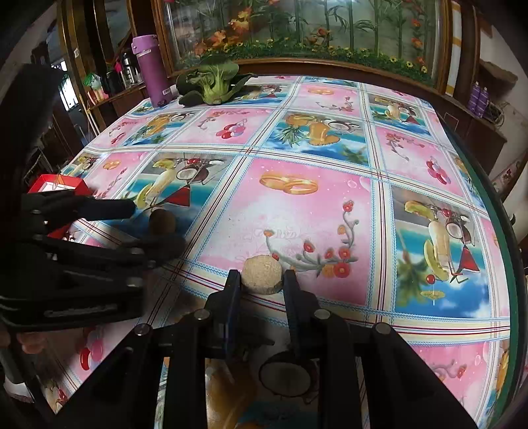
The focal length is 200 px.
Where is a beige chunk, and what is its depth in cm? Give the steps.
Location: (261, 271)
Edge pixels: (241, 275), (281, 275)
Size in the image = 281 − 241 = 40 px
Physical size ≈ 2.4 cm
Depth = focal length × physical size ÷ size in the image = 200 × 2.4 ÷ 40 = 12.0 cm
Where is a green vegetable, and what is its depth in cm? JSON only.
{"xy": [215, 81], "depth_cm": 30.1}
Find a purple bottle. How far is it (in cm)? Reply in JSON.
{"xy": [154, 72], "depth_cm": 34.4}
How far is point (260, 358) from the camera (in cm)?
9.6
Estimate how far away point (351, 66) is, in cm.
75.8
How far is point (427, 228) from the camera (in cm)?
13.6
